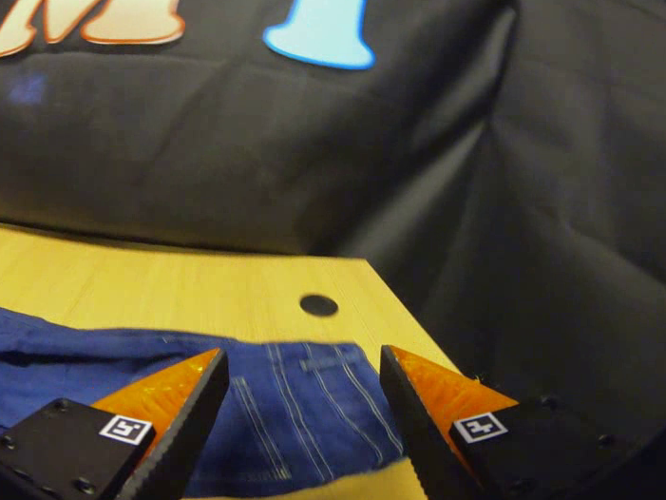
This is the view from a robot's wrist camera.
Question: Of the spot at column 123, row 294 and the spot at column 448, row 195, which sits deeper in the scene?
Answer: the spot at column 448, row 195

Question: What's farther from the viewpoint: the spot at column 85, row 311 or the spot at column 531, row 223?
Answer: the spot at column 531, row 223

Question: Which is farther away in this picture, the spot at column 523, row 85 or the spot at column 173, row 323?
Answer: the spot at column 523, row 85

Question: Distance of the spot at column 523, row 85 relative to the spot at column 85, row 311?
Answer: 897 millimetres

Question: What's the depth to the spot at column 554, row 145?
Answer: 475 millimetres

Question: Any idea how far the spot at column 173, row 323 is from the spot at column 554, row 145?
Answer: 750 millimetres

